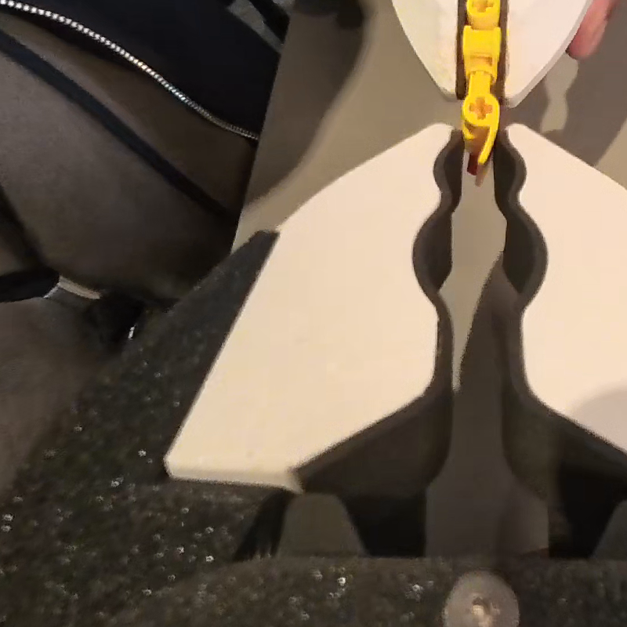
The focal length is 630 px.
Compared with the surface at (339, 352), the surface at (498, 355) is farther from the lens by 100 mm.
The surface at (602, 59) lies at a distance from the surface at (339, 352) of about 177 mm.
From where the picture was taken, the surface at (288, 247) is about 96 mm away.
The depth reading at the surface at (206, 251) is 304 mm.
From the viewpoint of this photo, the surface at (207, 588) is 61 mm away.
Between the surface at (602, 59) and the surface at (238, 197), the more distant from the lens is the surface at (238, 197).
